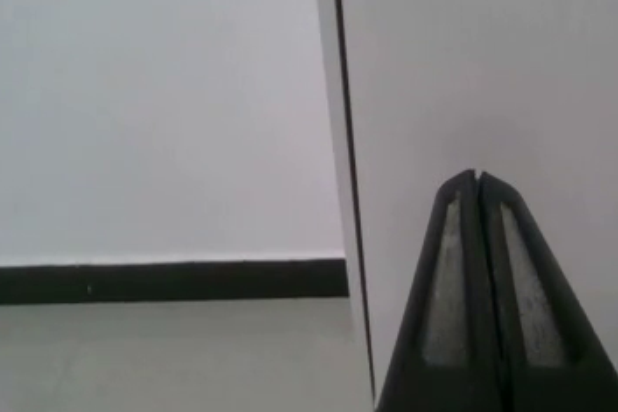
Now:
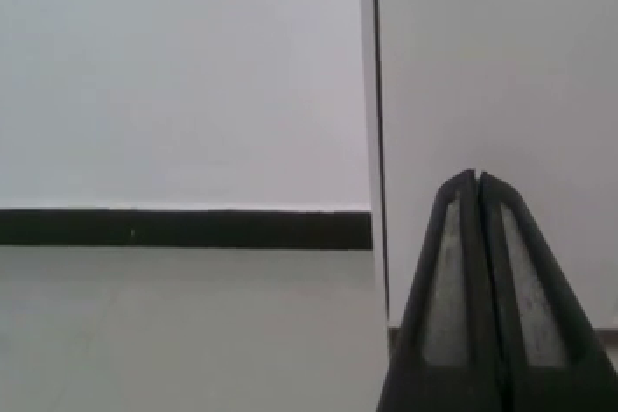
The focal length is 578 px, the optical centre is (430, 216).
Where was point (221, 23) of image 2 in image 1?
[172, 62]
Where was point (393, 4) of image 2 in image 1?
[357, 67]
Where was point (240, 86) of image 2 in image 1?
[198, 130]
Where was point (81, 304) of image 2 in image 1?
[30, 374]
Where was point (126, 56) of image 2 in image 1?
[66, 101]
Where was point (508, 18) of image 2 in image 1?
[503, 78]
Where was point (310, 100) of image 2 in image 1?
[278, 143]
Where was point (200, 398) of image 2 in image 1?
out of view
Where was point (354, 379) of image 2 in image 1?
out of view
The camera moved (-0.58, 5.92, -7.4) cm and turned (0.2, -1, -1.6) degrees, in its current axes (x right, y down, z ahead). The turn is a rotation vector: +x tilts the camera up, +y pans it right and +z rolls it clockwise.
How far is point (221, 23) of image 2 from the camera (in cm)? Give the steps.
Same point in image 1: (172, 62)
Lens distortion: small
Corrected for the turn = (172, 62) rotated by (-0.2, 1, 1.6) degrees = (189, 58)
Shift in y = 58 - 23 = 35 px
Pixels from centre = 58 - 216 = -158 px
Depth = (focal length × move down - pixels from centre × move ahead) / shift = (578 × 5.92 - (-158) × (-7.4)) / 35 = (3421.76 - 1169.2) / 35 = 2252.56 / 35 = 64.4 cm
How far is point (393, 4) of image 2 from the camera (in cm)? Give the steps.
Same point in image 1: (357, 67)
Lens distortion: small
Corrected for the turn = (357, 67) rotated by (-0.2, 1, 1.6) degrees = (371, 68)
Shift in y = 68 - 4 = 64 px
Pixels from centre = 68 - 216 = -148 px
Depth = (focal length × move down - pixels from centre × move ahead) / shift = (578 × 5.92 - (-148) × (-7.4)) / 64 = (3421.76 - 1095.2) / 64 = 2326.56 / 64 = 36.4 cm
